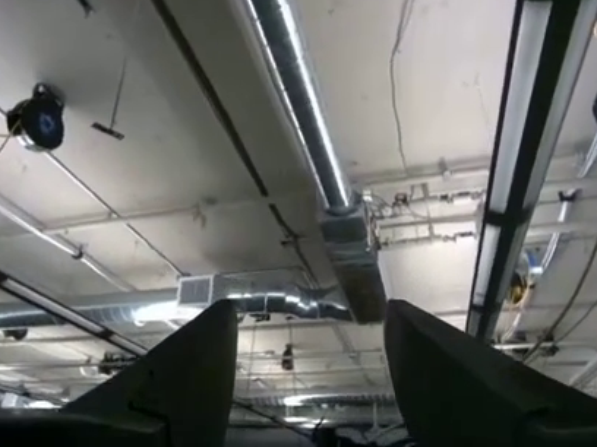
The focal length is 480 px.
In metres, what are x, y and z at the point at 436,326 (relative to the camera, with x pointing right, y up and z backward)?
(0.025, -0.019, -0.089)

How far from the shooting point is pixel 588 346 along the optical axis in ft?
17.48

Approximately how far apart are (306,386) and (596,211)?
11.581 feet

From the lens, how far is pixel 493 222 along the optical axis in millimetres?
2396

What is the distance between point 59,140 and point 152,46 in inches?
31.44

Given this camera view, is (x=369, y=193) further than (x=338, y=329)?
No

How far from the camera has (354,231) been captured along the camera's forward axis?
10.903ft

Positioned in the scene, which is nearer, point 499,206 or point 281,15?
point 281,15

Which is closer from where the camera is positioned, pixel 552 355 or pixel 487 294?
pixel 487 294

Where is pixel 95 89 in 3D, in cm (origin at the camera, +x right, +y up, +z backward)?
(-106.6, 70.2, -243.6)

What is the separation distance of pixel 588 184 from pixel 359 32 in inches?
82.91

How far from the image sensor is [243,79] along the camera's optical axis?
95.84 inches

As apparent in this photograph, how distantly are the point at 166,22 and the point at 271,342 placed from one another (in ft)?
12.72

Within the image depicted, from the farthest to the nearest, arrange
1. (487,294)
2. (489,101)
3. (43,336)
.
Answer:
(43,336), (487,294), (489,101)

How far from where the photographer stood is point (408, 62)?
2.42 m

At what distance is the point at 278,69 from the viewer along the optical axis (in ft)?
6.75

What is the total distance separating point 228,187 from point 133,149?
0.68 meters

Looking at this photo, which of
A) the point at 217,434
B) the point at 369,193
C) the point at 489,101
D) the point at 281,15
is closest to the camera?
the point at 217,434

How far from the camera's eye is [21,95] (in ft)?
7.99

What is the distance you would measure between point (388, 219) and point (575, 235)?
1501 millimetres

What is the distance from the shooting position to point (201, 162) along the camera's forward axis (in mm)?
2966

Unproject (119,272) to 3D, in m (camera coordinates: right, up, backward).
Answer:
(-1.598, -0.437, -4.112)

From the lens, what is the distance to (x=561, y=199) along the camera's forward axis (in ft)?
11.28
